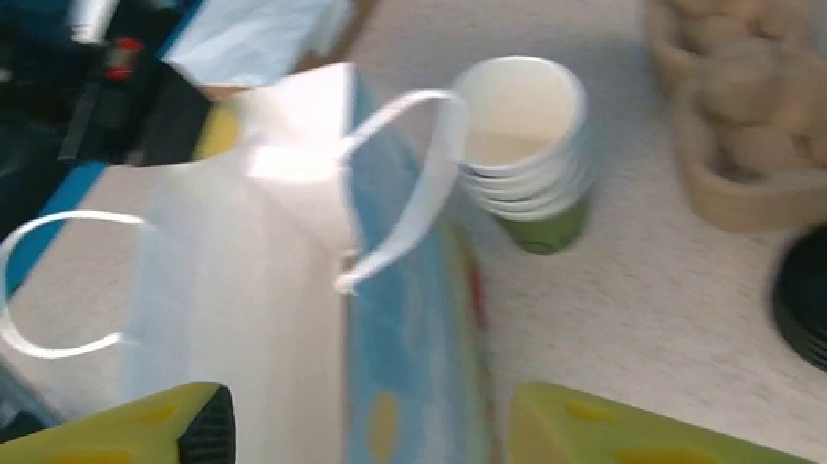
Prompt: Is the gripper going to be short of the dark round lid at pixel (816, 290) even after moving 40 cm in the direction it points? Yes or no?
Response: no

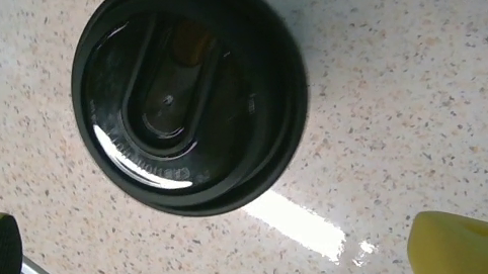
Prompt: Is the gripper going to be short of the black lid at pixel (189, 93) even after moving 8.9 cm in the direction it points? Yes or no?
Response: no

